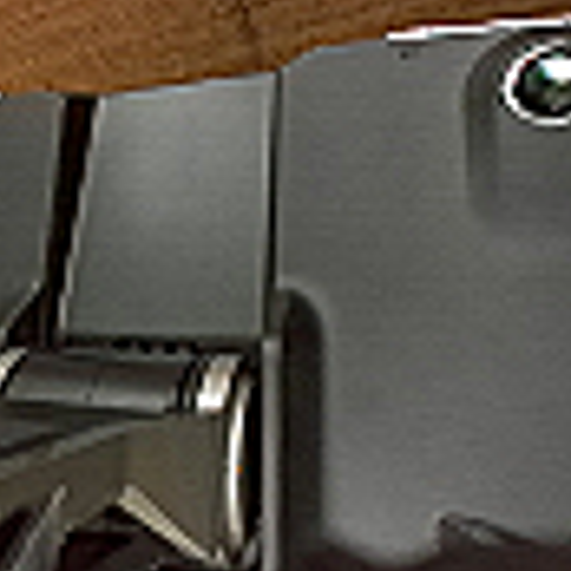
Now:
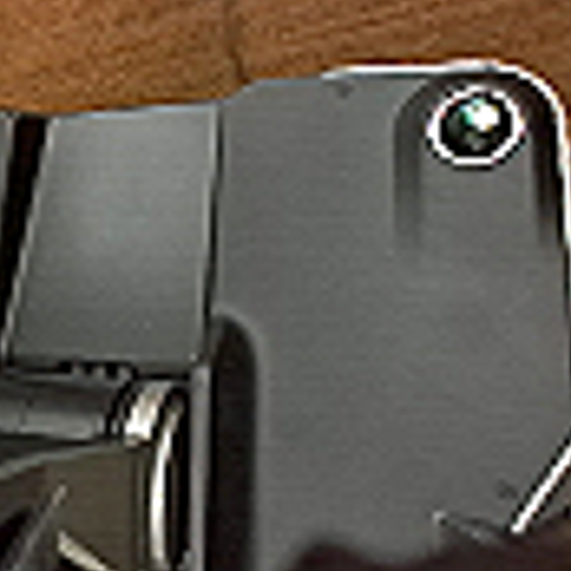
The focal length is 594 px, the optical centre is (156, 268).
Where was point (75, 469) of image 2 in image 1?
[157, 436]
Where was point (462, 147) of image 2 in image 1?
[540, 106]
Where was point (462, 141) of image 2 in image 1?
[541, 98]
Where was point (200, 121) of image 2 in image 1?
[253, 92]
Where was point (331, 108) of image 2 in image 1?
[395, 71]
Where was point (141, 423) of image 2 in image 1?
[213, 396]
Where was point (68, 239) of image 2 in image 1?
[122, 218]
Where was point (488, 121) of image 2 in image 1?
[568, 76]
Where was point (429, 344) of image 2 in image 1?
[509, 312]
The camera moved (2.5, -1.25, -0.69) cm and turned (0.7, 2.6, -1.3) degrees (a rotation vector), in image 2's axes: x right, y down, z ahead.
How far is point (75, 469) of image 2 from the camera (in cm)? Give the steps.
Match in image 1: (157, 436)
Lens distortion: small
With the camera's turn undone = (157, 436) rotated by (-0.7, -2.6, 1.3) degrees = (126, 444)
Parallax in x = 126 - 75 = 51 px
Pixels from centre = 126 - 156 = -30 px
Depth = (focal length × move right - pixels from centre × move ahead) / parallax = (594 × 2.5 - (-30) × (-0.69)) / 51 = (1485 - 20.7) / 51 = 1464.3 / 51 = 28.7 cm
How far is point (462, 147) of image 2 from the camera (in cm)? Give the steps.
Match in image 1: (540, 106)
Lens distortion: small
With the camera's turn undone = (540, 106) rotated by (-0.7, -2.6, 1.3) degrees = (505, 126)
Parallax in x = 505 - 462 = 43 px
Pixels from centre = 505 - 156 = 349 px
Depth = (focal length × move right - pixels from centre × move ahead) / parallax = (594 × 2.5 - 349 × (-0.69)) / 43 = (1485 - (-240.81)) / 43 = 1725.81 / 43 = 40.1 cm
